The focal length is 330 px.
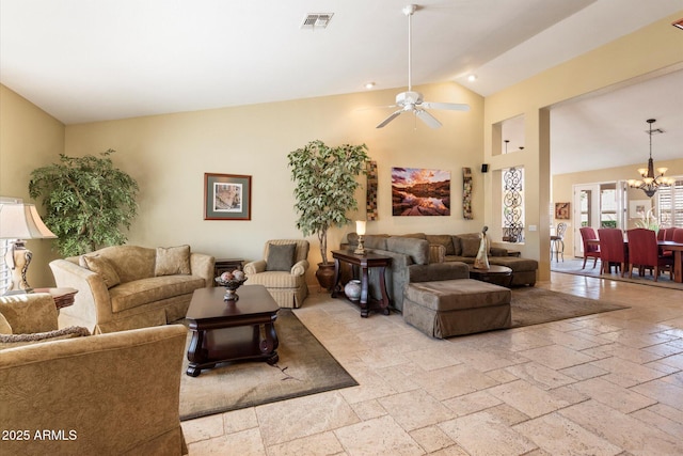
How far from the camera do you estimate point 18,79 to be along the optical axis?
3.69 metres

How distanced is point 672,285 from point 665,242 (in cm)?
98

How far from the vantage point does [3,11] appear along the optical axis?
270cm

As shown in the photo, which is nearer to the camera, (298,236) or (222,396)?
(222,396)

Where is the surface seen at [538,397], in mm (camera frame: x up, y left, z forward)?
(-1180, -1369, 2320)

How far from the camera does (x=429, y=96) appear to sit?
675 cm

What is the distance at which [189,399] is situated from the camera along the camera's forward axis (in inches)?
91.0

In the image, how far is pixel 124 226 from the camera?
512cm

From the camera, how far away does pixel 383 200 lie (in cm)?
656

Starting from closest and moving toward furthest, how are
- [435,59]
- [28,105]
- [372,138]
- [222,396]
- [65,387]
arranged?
[65,387]
[222,396]
[28,105]
[435,59]
[372,138]

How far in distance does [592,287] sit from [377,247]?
4.20m

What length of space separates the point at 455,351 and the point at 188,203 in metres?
4.48

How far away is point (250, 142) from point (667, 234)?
9.27 metres

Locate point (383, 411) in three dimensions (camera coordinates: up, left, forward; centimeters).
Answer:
(-119, -27, 217)

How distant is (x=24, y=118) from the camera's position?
4.08m

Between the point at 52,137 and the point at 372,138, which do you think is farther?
the point at 372,138

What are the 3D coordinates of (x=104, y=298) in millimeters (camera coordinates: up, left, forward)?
(-711, 2398, 3369)

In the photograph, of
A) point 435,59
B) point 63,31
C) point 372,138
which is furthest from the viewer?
point 372,138

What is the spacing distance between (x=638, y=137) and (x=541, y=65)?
12.8 ft

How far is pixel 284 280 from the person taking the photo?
4668 millimetres

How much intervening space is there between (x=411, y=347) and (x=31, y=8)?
4386mm

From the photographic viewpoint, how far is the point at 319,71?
4859 mm

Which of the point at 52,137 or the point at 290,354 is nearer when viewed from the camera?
the point at 290,354
